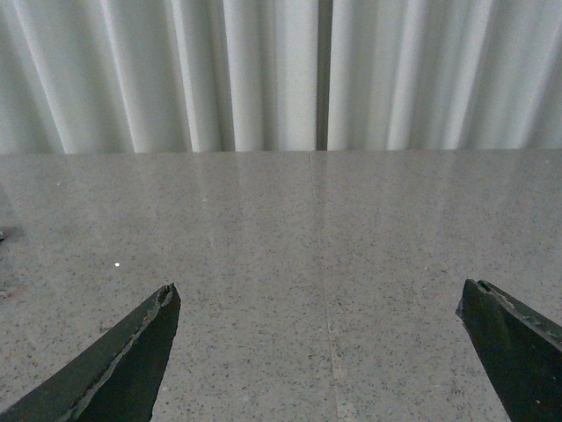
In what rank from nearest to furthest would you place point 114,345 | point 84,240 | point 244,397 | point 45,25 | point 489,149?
1. point 114,345
2. point 244,397
3. point 84,240
4. point 45,25
5. point 489,149

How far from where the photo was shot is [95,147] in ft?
2.38

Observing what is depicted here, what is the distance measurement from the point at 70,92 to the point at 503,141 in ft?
2.75

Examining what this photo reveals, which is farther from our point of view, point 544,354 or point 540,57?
point 540,57

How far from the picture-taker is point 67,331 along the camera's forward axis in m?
0.30

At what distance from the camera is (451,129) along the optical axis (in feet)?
2.19

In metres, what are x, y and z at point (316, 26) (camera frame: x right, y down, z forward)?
(0.059, -0.308, 0.586)

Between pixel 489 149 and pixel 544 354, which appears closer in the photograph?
pixel 544 354

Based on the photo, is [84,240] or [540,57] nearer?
[84,240]

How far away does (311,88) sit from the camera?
0.63 metres

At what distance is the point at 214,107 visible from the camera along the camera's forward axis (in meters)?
0.68

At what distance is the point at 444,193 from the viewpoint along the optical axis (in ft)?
1.69

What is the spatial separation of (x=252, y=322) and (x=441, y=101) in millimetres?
567

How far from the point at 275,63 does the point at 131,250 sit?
0.42m

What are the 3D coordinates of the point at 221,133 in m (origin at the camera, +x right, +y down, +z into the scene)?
(-0.121, -0.157, 0.712)

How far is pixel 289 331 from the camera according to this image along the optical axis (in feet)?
0.97

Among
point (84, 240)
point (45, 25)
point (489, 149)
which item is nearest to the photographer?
point (84, 240)

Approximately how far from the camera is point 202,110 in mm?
666

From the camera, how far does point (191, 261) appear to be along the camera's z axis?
380 millimetres

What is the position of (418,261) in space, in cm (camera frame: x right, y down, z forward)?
(14.8, 5.4, 37.6)

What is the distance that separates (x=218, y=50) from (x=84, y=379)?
655 millimetres

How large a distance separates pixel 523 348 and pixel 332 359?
0.21 meters

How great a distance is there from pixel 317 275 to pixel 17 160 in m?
0.63
